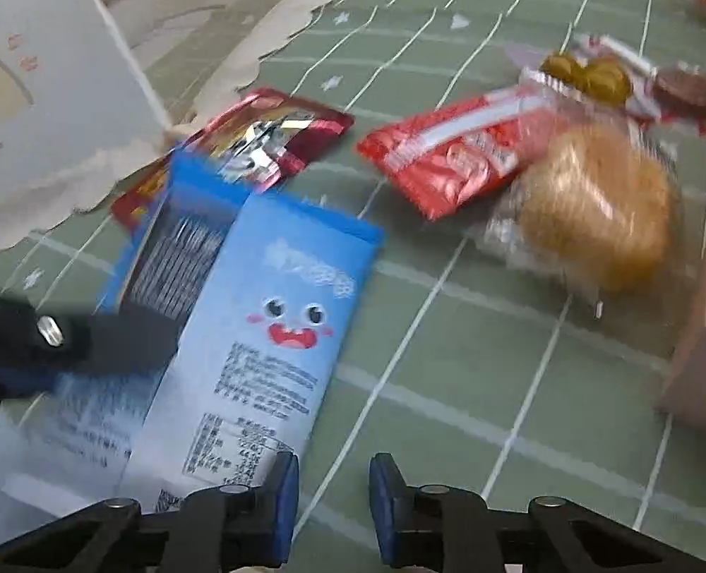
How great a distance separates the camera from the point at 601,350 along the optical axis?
0.566ft

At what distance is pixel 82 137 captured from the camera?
12.20 inches

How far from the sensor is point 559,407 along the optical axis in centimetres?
16.4

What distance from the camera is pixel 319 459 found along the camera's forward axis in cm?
17.4

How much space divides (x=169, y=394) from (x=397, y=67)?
0.818 ft

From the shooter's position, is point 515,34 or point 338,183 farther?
point 515,34

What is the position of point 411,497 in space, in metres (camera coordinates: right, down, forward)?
(0.012, 0.042, 0.098)

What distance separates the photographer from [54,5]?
0.276 meters

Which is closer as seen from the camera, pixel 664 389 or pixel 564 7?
pixel 664 389

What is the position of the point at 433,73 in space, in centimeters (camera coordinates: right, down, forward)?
(5.0, -13.1, 30.1)

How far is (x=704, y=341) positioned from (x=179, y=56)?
1.458ft

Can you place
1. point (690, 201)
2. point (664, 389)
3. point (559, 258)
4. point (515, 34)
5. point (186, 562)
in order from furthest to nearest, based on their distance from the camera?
point (515, 34) → point (690, 201) → point (559, 258) → point (664, 389) → point (186, 562)

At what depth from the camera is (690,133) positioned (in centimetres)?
22.8

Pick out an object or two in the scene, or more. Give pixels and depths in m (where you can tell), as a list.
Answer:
- cream mesh food cover [40,62]
- red foil packet [266,136]: 0.281 m
- red wrapper [457,154]: 0.215 m
- bagged bun [598,203]: 0.165 m

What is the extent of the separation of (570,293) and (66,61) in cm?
32.9

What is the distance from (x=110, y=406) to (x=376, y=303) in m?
0.107

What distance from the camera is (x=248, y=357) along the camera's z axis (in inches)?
6.76

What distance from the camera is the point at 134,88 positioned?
303 millimetres
